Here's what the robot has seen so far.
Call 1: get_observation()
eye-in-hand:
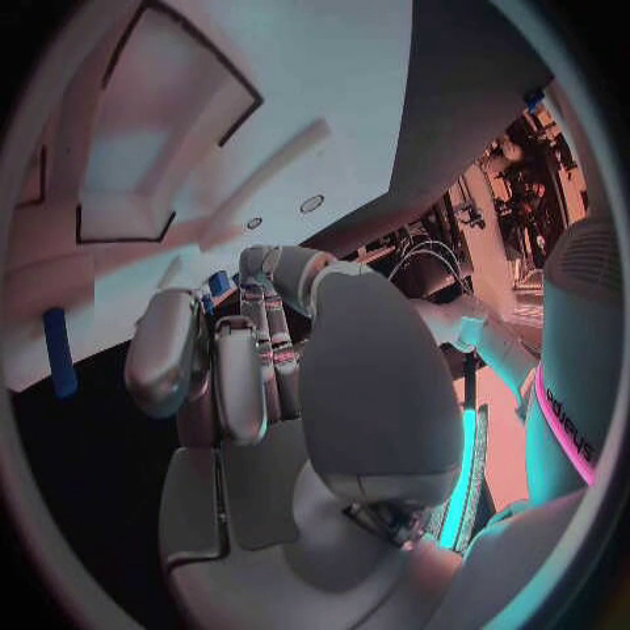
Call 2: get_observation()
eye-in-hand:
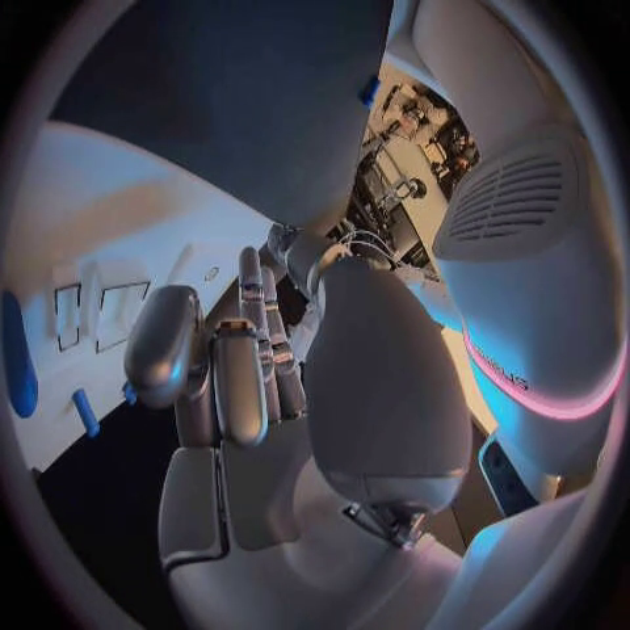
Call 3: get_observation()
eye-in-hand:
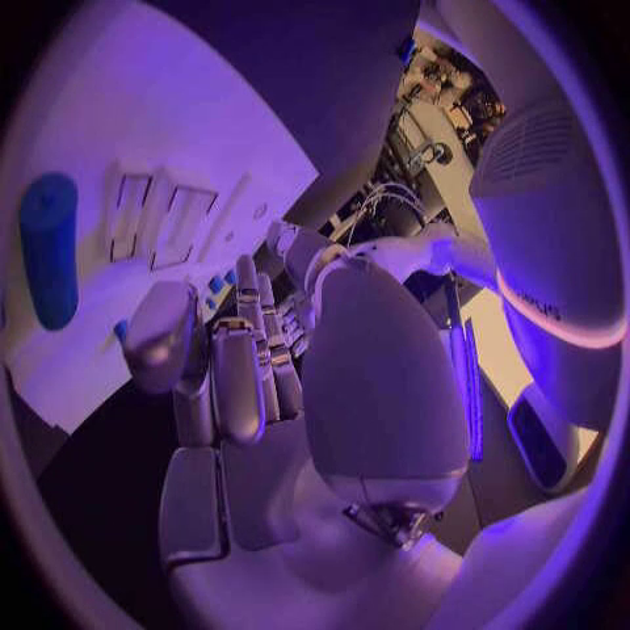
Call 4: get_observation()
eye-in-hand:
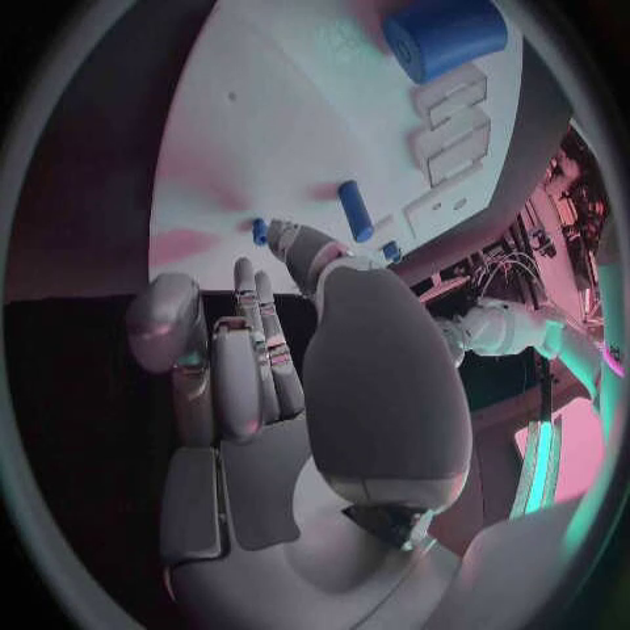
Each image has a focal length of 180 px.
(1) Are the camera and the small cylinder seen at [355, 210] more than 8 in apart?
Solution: No.
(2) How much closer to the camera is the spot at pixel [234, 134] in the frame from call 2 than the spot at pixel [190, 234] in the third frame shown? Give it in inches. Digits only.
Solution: 1.6
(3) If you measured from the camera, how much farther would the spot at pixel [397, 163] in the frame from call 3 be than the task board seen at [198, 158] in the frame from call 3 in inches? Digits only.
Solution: 17.4
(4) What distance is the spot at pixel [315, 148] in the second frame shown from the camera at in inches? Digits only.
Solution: 6.9
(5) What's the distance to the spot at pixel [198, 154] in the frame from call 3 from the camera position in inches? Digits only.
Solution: 3.6
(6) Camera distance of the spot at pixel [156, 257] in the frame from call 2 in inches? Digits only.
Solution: 4.4
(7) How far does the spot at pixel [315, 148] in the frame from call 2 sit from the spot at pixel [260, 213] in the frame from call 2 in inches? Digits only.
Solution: 3.7
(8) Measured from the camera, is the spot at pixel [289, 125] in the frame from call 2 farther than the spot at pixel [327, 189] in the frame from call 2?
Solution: No.
